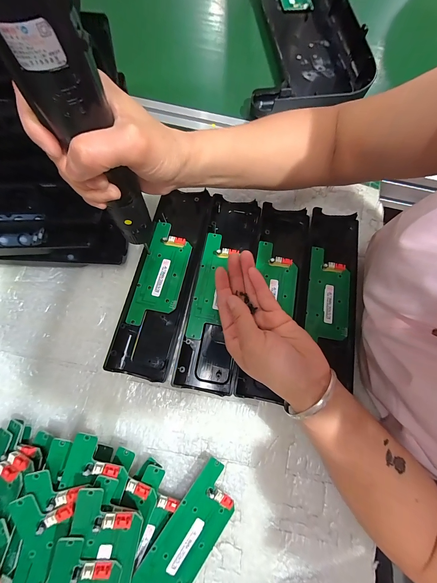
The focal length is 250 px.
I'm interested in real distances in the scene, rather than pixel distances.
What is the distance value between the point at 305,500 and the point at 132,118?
379mm

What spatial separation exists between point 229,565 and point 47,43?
41.1 centimetres

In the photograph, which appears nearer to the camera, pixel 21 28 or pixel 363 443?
pixel 21 28

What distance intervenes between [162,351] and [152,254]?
0.124 meters

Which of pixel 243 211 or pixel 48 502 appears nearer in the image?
pixel 48 502

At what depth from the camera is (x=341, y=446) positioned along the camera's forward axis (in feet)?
0.686

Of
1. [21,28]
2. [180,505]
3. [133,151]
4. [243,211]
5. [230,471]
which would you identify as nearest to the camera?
[21,28]

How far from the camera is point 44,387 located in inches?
11.04

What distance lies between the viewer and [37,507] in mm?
207

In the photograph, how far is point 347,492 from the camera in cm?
23.4

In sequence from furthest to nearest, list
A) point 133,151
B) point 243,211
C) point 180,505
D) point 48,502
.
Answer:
point 243,211 → point 180,505 → point 48,502 → point 133,151

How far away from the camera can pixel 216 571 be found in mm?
243

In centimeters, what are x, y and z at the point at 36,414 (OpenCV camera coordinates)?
(-20.1, 13.6, 27.4)

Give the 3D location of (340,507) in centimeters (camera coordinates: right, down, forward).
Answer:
(12.9, 22.9, 26.3)

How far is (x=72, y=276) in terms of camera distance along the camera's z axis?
0.316 m

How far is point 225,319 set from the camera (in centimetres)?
24.7

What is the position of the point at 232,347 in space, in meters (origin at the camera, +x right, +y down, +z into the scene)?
(0.014, 0.052, 0.233)

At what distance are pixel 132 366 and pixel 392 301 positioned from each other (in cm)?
27.1

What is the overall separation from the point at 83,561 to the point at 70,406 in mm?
130

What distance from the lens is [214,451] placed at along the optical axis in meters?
0.270

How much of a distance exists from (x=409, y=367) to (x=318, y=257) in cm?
16.8

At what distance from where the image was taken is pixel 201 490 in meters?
0.251

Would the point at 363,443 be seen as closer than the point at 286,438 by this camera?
Yes
